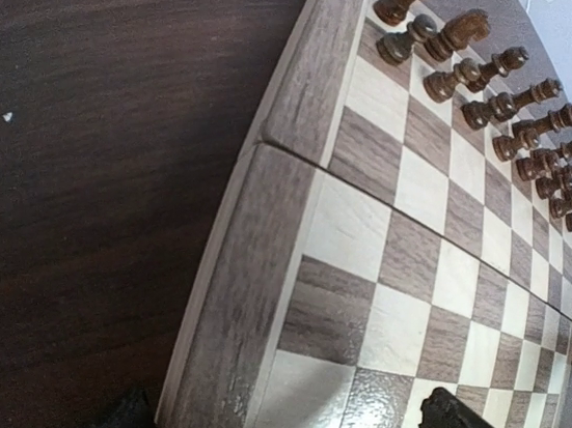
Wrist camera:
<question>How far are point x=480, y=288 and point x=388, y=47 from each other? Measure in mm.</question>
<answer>Around 118 millimeters.</answer>
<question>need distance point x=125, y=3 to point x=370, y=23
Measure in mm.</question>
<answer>109 millimeters</answer>
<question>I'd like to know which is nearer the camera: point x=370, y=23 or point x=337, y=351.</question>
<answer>Going with point x=337, y=351.</answer>
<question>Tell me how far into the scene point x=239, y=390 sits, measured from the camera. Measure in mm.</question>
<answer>About 88 millimeters from the camera.</answer>
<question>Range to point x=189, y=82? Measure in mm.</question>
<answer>Around 126 millimeters.</answer>
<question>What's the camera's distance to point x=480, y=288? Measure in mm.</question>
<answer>Somewhere near 145 millimeters.</answer>
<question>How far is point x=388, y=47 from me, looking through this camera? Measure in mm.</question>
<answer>About 139 millimeters from the camera.</answer>
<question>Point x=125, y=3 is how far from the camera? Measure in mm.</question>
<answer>Around 119 millimeters.</answer>
